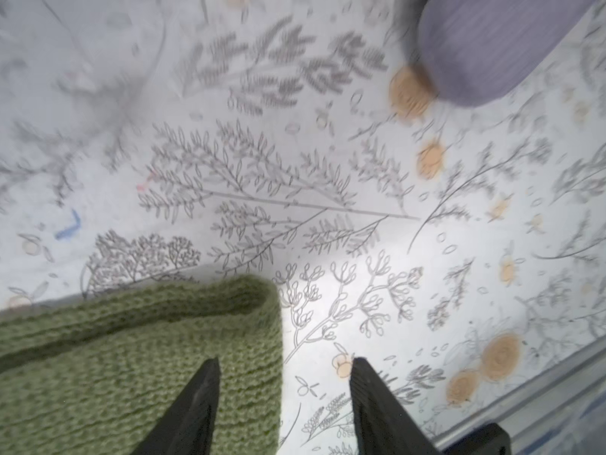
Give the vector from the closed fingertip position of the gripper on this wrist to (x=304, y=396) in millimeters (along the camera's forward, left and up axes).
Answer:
(66, -7, -49)

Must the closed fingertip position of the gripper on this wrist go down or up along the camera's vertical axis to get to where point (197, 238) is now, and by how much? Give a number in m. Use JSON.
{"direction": "up", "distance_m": 0.046}

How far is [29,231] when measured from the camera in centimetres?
10.3

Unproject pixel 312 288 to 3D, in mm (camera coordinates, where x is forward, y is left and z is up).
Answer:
(151, -5, -34)

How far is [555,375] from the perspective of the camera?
240mm

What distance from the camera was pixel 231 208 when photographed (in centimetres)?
12.9

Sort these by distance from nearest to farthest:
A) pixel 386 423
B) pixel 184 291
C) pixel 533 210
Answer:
pixel 386 423 < pixel 184 291 < pixel 533 210

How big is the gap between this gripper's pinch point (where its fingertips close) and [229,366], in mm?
50

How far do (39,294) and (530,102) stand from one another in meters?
0.301

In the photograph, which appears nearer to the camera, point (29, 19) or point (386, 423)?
point (386, 423)

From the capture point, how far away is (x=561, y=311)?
228 millimetres

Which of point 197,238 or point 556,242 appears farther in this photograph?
point 556,242

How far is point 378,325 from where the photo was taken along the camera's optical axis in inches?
6.72

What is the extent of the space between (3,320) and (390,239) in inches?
7.81

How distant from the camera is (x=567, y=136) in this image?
0.648 ft

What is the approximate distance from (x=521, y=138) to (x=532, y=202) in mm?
45

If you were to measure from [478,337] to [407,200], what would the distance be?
121 mm

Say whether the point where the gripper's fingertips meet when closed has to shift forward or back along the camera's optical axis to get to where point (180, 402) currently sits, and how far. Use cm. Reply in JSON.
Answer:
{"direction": "back", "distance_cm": 2.6}

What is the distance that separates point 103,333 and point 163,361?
1.22 inches

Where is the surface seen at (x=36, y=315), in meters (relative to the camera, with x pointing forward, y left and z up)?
(0.106, 0.120, -0.037)

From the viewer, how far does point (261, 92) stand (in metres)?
0.125

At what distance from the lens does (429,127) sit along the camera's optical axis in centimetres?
15.9

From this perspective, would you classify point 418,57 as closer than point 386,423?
No

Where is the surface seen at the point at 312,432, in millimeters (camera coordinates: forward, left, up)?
(168, -6, -125)

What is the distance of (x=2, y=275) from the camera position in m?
0.102

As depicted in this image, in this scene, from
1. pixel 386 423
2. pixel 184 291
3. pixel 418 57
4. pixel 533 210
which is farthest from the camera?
pixel 533 210

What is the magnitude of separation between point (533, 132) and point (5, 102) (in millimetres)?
293
